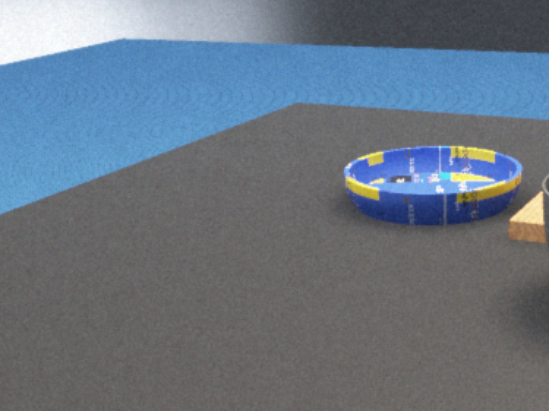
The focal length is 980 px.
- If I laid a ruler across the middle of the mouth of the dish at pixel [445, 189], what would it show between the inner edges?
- about 12.4 cm
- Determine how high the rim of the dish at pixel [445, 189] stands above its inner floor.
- about 2.0 cm
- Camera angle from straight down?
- about 73°
